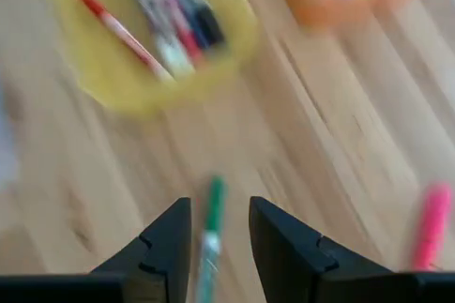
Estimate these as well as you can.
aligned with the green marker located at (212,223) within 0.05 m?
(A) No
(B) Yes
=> A
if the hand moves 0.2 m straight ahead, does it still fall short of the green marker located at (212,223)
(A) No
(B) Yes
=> A
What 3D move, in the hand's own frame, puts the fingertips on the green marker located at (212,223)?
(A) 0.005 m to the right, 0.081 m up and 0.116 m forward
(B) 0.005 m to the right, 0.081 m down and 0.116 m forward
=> B
